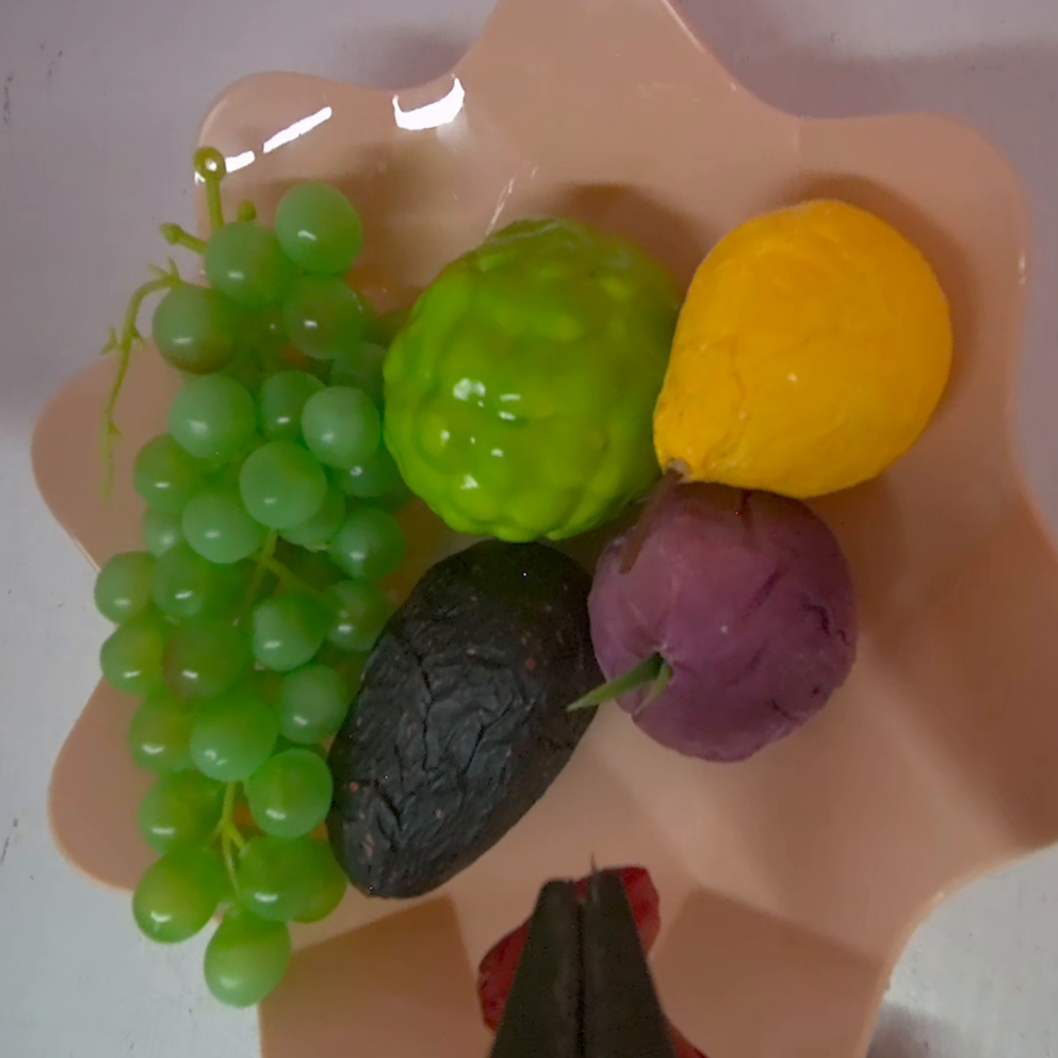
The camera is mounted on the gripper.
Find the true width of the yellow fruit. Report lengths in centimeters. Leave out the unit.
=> 4.9
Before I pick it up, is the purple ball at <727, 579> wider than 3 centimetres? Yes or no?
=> yes
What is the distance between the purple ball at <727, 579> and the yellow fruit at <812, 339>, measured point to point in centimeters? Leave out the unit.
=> 4.5
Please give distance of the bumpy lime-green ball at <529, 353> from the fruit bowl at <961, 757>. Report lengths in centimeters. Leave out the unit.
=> 11.4
